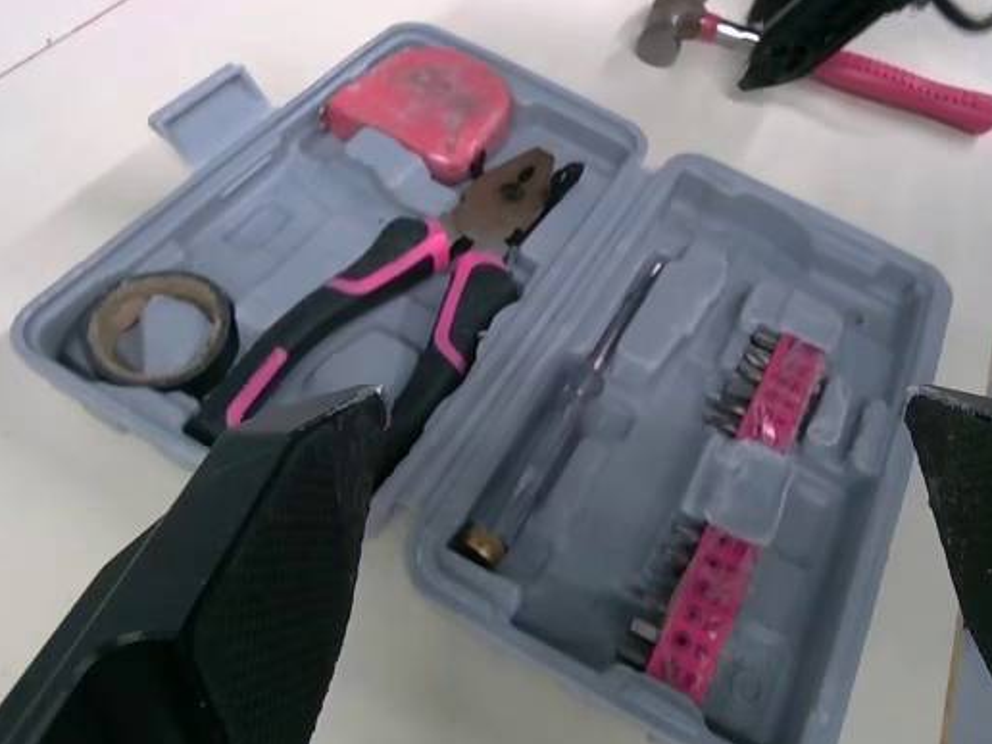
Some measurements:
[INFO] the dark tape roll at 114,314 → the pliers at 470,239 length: 11.0 centimeters
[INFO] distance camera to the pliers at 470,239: 25.5 centimeters
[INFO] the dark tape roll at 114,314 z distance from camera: 22.2 centimeters
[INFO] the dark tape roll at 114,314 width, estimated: 4.4 centimeters
